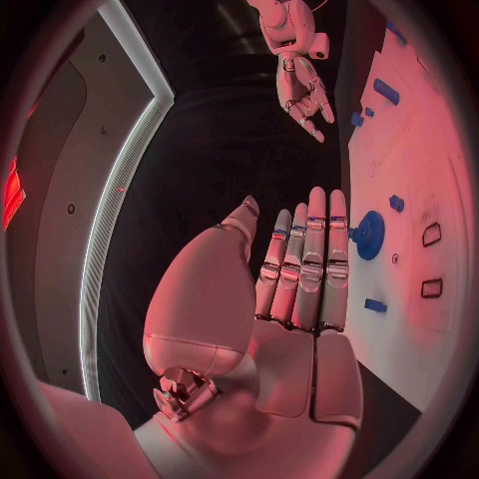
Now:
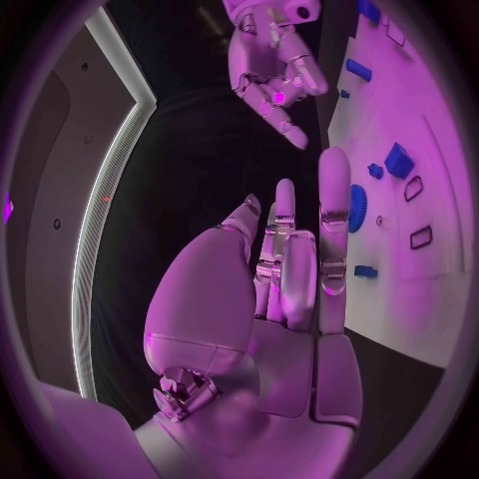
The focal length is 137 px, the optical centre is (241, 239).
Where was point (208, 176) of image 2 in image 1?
[223, 177]
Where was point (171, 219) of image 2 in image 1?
[184, 216]
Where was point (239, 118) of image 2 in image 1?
[258, 120]
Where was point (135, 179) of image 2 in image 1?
[150, 172]
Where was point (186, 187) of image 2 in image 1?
[201, 185]
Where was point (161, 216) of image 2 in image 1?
[174, 212]
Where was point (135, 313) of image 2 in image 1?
[142, 304]
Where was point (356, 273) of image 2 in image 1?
[366, 306]
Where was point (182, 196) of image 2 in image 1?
[196, 194]
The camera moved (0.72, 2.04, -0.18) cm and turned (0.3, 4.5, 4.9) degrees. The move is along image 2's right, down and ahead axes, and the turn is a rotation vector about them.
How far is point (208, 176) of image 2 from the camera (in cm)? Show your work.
Same point in image 1: (223, 177)
Lens distortion: too large to triangulate
Depth by eye: about 68.8 cm
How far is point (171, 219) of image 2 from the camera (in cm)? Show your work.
Same point in image 1: (184, 216)
Lens distortion: too large to triangulate
Depth by eye: about 69.3 cm
